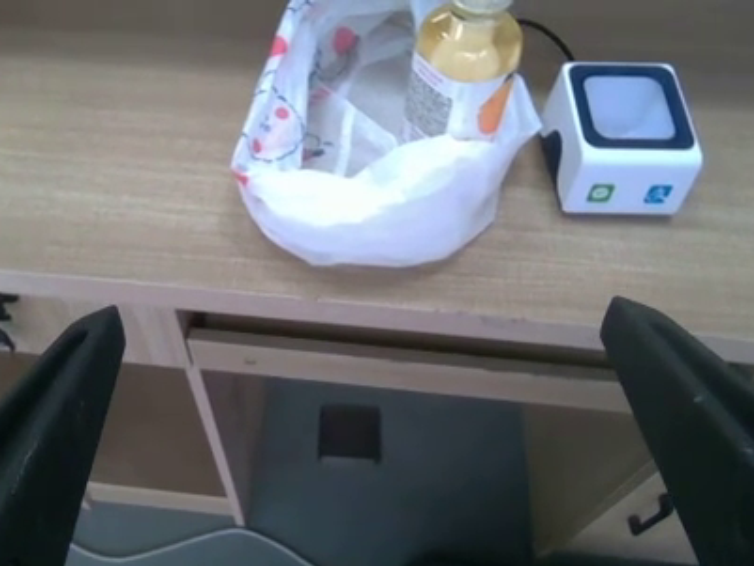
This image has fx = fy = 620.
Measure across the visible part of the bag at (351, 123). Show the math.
True size ~ 20.0 cm
Edge pixels: (256, 90), (502, 176)
Size in pixels = sqrt((502 - 256)**2 + (176 - 90)**2) = 261 px
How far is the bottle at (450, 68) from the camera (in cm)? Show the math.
True size ~ 6.6 cm
Edge pixels: (412, 62), (512, 79)
Size in pixels = sqrt((512 - 412)**2 + (79 - 62)**2) = 101 px
Depth = focal length * true size / size in pixels = 620 * 6.6 / 101 = 40.5 cm
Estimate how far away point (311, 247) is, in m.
0.44
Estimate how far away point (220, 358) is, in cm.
57.1
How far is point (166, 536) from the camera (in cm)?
107.1
